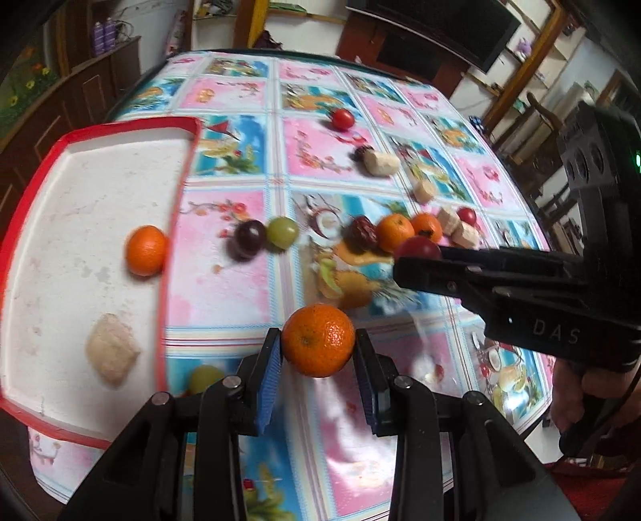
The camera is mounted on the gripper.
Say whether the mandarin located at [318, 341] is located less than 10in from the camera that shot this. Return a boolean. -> True
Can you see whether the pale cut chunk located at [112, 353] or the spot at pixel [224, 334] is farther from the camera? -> spot at pixel [224, 334]
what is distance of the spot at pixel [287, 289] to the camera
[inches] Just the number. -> 7.0
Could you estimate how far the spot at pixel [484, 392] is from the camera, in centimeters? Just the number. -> 17.3
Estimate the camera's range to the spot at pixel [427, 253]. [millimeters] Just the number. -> 137
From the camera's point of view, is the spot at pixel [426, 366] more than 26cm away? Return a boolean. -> False
